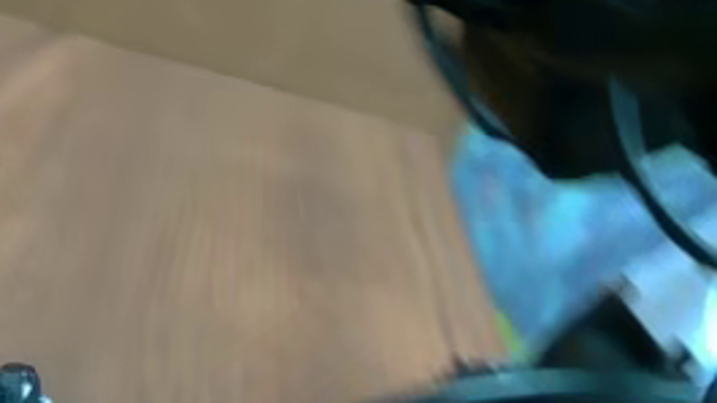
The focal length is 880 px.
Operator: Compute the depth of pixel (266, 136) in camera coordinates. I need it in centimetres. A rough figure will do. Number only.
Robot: 83
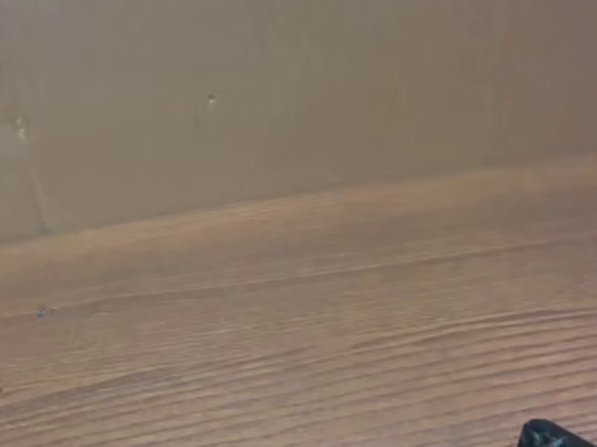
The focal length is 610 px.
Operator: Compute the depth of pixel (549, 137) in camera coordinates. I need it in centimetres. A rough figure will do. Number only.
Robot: 65
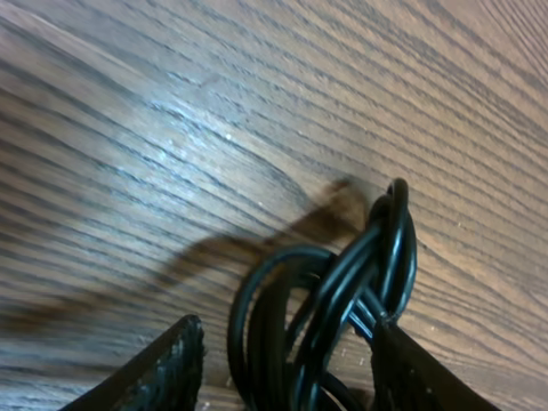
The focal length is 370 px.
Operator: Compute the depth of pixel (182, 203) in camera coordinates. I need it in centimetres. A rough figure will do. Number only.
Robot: 12
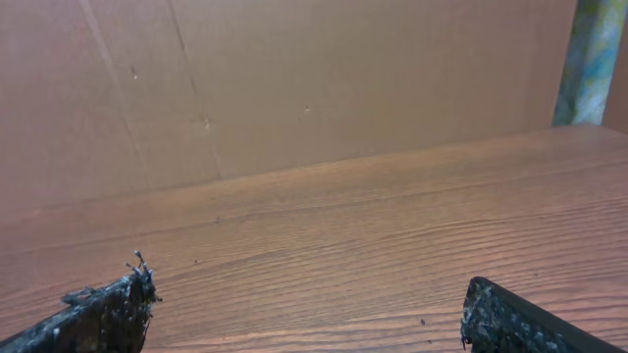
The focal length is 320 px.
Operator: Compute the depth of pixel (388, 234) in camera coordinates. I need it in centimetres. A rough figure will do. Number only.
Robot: 40
